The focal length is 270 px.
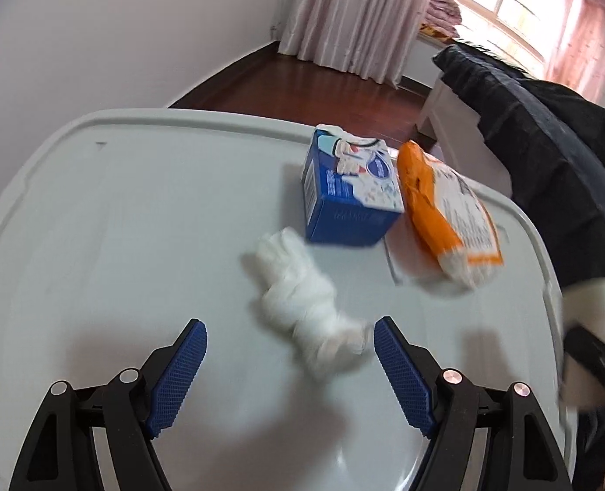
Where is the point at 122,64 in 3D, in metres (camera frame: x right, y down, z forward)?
(-0.445, -0.463, 0.447)

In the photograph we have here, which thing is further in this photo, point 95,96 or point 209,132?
point 95,96

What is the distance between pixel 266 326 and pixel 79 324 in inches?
4.80

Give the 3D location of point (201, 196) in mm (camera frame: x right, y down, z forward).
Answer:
(-78, -38, 195)

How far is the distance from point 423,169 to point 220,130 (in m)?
0.19

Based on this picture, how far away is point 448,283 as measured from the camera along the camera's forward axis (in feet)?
0.64

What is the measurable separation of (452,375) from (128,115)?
1.159 ft

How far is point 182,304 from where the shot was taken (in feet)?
0.48

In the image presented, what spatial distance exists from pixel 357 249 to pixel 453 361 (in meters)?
0.11

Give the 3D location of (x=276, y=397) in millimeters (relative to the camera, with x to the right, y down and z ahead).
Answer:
(-13, 81, 128)

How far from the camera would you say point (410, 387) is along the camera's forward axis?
0.252 feet

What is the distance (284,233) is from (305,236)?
0.04m

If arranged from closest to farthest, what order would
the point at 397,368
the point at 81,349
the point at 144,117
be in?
the point at 397,368, the point at 81,349, the point at 144,117

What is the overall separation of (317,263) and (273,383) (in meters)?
0.08

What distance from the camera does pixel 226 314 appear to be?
0.15 metres

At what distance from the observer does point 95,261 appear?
145 millimetres

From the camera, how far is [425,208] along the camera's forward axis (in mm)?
175

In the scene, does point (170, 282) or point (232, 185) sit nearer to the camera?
point (170, 282)

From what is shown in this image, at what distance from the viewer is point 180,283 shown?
153mm

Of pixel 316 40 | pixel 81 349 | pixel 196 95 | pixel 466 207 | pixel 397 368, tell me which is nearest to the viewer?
pixel 397 368

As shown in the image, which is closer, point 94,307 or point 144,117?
point 94,307

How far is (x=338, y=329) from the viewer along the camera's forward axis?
0.414 feet

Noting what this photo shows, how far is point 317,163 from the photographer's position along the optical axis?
166mm
